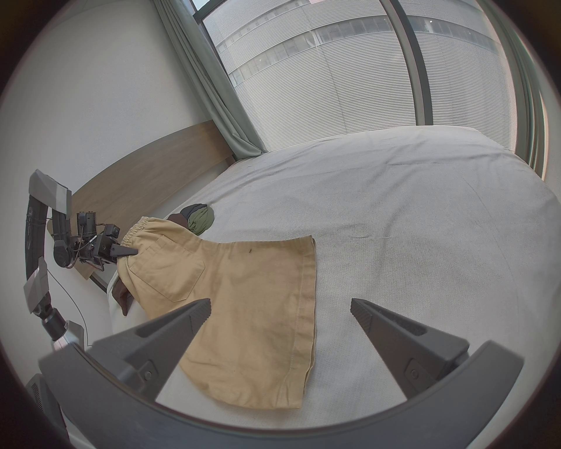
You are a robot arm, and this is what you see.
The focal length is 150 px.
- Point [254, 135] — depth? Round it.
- 118cm.
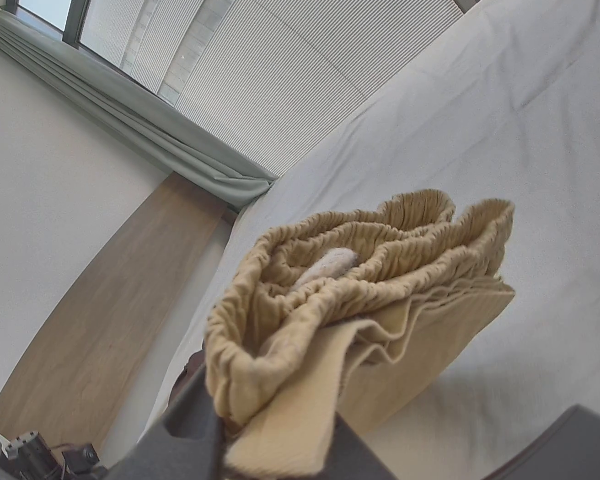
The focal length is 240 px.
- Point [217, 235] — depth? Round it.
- 130cm.
